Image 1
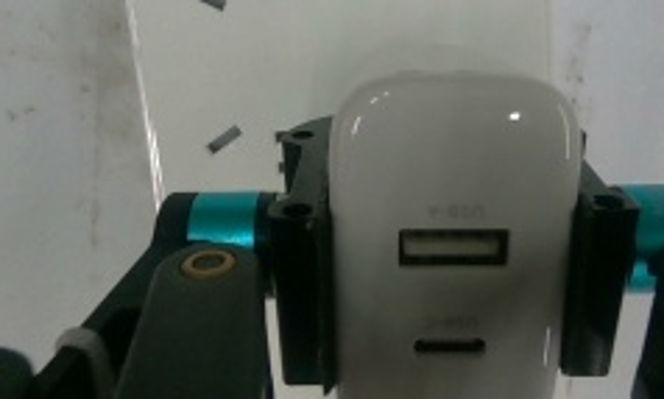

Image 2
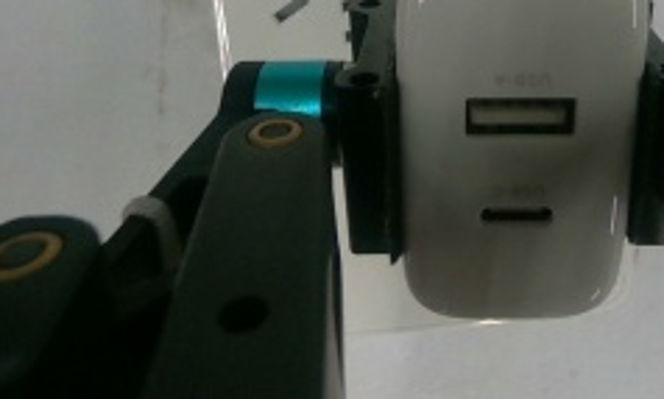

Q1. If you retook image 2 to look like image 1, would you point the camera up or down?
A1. up

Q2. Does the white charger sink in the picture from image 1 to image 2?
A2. no

